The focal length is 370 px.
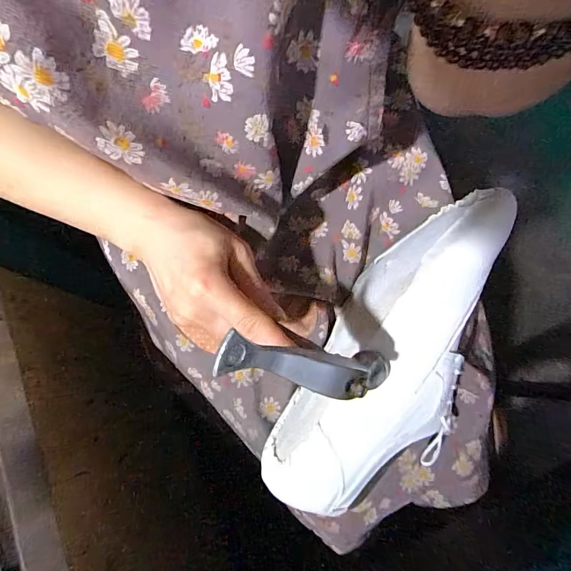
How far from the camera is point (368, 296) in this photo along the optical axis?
30.4 cm

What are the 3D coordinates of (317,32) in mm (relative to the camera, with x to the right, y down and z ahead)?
(17, -139, 202)

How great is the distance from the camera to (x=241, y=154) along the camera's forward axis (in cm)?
24.4

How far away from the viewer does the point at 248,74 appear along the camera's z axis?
0.634ft

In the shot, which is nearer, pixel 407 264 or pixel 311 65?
pixel 311 65

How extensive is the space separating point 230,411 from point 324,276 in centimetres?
15.3

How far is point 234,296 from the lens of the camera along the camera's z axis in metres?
0.23

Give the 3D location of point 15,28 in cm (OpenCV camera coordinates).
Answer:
(-11.2, -10.7, 15.3)

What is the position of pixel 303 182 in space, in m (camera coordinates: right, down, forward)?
(0.014, -0.080, 0.286)

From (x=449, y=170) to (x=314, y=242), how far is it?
5.40 inches

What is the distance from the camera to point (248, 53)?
7.22 inches

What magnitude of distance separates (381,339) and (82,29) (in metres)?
0.25

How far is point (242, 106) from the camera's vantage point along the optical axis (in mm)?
209

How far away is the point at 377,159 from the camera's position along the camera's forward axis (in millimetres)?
324

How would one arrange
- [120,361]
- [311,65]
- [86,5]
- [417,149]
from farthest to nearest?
[120,361], [417,149], [311,65], [86,5]

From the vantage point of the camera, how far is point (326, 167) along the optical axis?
269mm

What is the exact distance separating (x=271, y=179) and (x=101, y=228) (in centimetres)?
13.2

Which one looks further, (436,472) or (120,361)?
(120,361)

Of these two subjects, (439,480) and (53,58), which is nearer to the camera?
(53,58)

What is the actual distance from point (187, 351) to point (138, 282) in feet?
0.27

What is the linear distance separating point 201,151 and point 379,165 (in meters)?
0.16

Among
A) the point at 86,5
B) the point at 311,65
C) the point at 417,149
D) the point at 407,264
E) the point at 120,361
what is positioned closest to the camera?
the point at 86,5

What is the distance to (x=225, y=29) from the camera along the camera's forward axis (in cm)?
18.0
